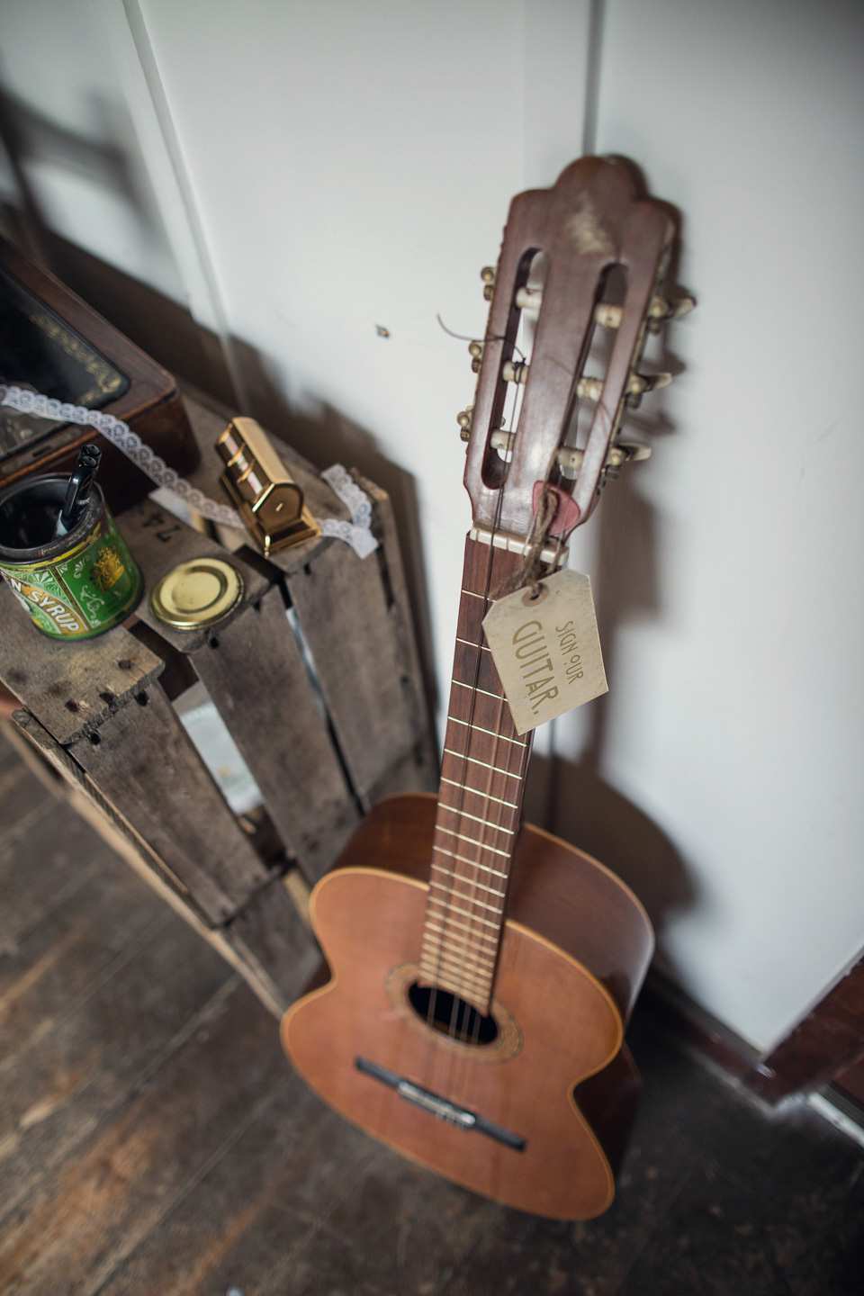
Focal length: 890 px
Could you estimate how far the twine string on tag at column 531, row 551 is from the camera? Reply in plain English.
From where the picture was taken, the twine string on tag at column 531, row 551 is about 52.9 cm away.
What gripper opening do I need for the paper gift tag at column 547, row 648? Reply in plain English.
The real width of the paper gift tag at column 547, row 648 is roughly 7.0 cm.
For the log: distance between the paper gift tag at column 547, row 648 and the acoustic guitar at column 460, row 872? Reply in plain English.
The distance from the paper gift tag at column 547, row 648 to the acoustic guitar at column 460, row 872 is 26.1 cm.
Roughly how long would you say the acoustic guitar at column 460, row 872 is? Reply in plain English.
The longest side of the acoustic guitar at column 460, row 872 is approximately 88.4 cm.
How long is the guitar bridge at column 439, row 1106 please? Reply in plain English.
The span of the guitar bridge at column 439, row 1106 along its longest direction is 19.4 cm.
What's the z-distance of the paper gift tag at column 547, row 648 from the camera? Reply in plain English.
From the viewpoint of this photo, the paper gift tag at column 547, row 648 is 55.0 cm away.
How far is the guitar bridge at column 439, row 1106 to the twine string on tag at column 531, row 551? Reply in plain English.
The guitar bridge at column 439, row 1106 and the twine string on tag at column 531, row 551 are 64.6 cm apart.
